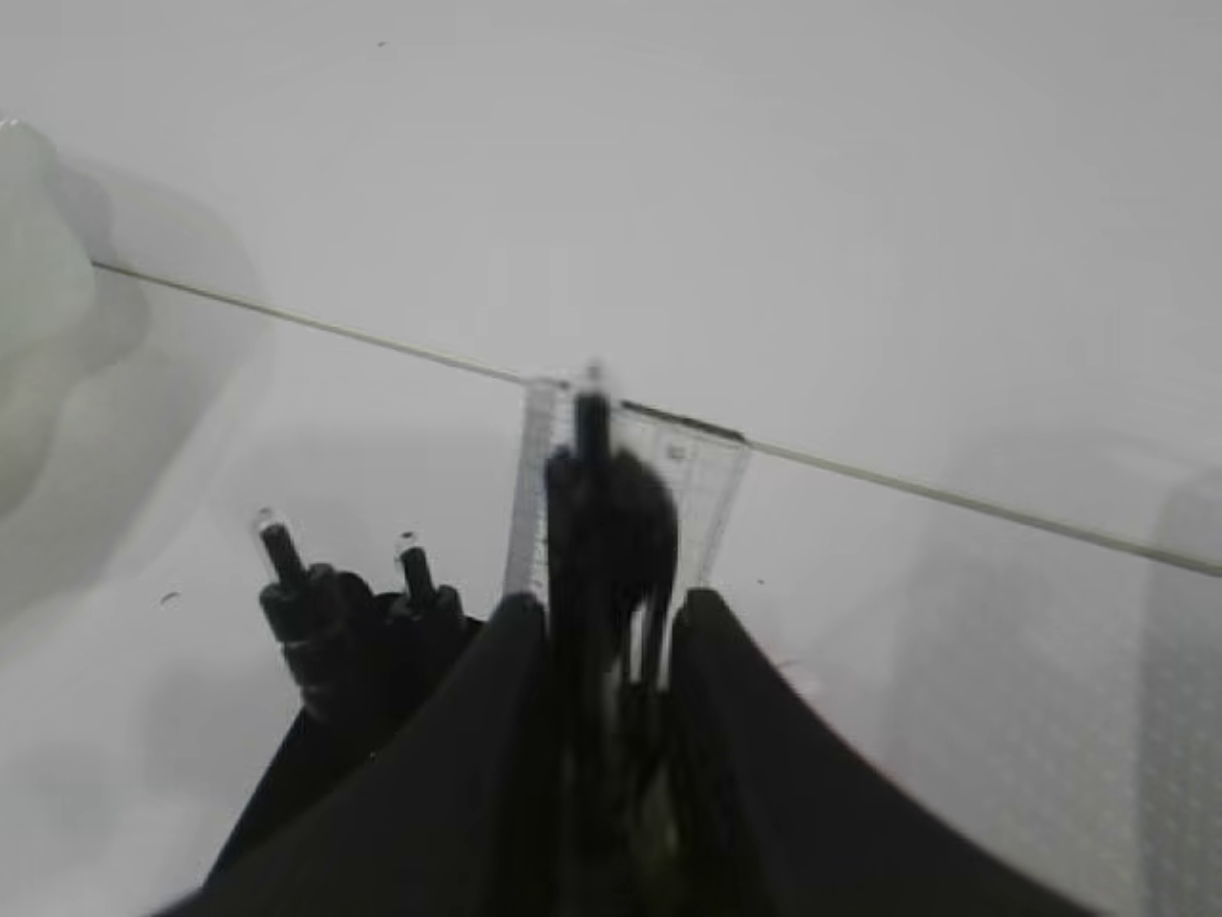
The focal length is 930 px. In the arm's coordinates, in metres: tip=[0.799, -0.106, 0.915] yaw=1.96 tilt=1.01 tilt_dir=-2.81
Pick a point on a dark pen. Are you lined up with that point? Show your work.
Dark pen: pixel (594, 499)
Where the gripper would land if lowered straight down: (606, 619)
Gap right in the image ≈ -0.003 m
Gap up in the image ≈ 0.008 m
Image right, in the arm's axes = (cos(yaw), sin(yaw)) = (cos(1.96), sin(1.96)) = (-0.379, 0.925)
Image up, in the arm's axes = (-sin(yaw), cos(yaw)) = (-0.925, -0.379)
Move = gap right × image right + gap up × image up = -0.003 × (-0.379, 0.925) + 0.008 × (-0.925, -0.379) = (-0.006, -0.006) m
Target = tip + move = (0.799, -0.106) + (-0.006, -0.006) = (0.793, -0.112) m
Distance to move = √((-0.006)² + (-0.006)²) = 0.008 m
Lined up (within 0.02 m)? 0.008 < 0.02, so yes
